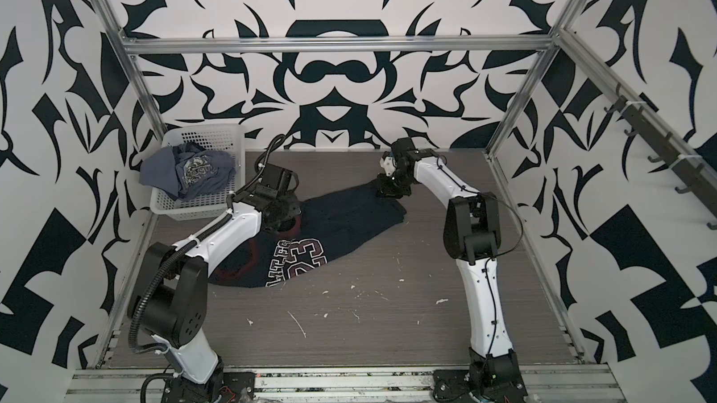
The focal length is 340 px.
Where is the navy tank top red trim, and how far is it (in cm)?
(286, 250), 92.2 cm
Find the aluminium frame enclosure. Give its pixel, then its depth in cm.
(133, 44), 94.1 cm
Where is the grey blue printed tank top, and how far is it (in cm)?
(190, 171), 107.1 cm
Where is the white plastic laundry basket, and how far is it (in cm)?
(230, 139), 120.2 cm
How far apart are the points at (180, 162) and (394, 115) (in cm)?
72.7
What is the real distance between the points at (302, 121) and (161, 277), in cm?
83.9
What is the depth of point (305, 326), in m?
0.848
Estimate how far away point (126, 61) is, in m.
0.973
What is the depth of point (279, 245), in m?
0.928
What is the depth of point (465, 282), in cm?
68.9
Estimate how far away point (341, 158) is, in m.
1.245
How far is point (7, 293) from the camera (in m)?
0.611
